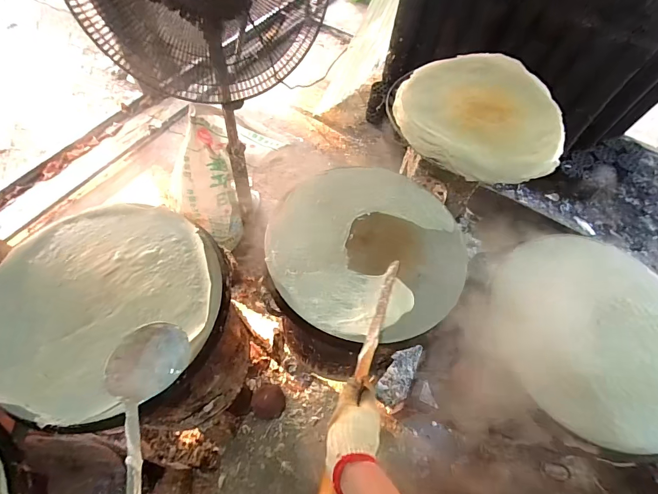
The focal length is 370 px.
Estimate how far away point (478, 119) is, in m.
0.845
